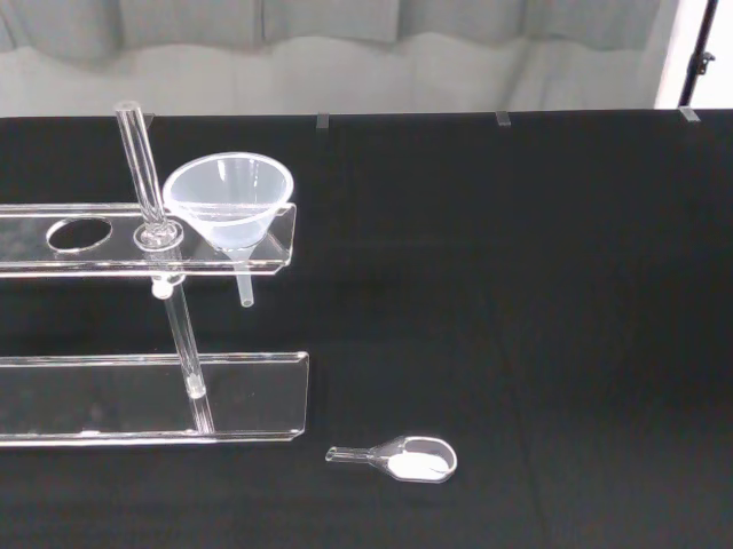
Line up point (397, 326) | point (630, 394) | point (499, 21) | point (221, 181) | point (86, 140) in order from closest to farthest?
1. point (221, 181)
2. point (630, 394)
3. point (397, 326)
4. point (86, 140)
5. point (499, 21)

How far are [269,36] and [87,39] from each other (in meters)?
0.316

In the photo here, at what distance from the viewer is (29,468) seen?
577 mm

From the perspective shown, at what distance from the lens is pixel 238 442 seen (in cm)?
59.7

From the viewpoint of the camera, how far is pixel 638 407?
2.067ft

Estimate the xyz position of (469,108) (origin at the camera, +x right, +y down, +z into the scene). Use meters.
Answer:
(0.193, -0.328, 1.366)

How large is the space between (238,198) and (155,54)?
0.857 meters

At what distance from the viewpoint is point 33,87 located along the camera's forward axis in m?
1.284

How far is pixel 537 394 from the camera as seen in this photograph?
2.102ft

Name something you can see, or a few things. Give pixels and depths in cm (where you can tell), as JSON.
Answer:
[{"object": "funnel", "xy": [229, 200], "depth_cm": 52.6}, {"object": "shelf", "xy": [17, 240], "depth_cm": 50.5}, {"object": "clear upright post", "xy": [143, 172]}]

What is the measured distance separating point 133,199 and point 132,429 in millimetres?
364

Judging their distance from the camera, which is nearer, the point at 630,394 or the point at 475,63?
the point at 630,394

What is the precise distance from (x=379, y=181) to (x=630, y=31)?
68.2cm

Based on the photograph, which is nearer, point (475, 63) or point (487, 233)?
point (487, 233)

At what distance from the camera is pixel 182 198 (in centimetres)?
49.8

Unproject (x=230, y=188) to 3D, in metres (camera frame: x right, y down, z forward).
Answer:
(-0.104, -0.066, 0.524)

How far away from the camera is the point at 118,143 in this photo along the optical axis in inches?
38.53

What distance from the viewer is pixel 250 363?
2.182ft
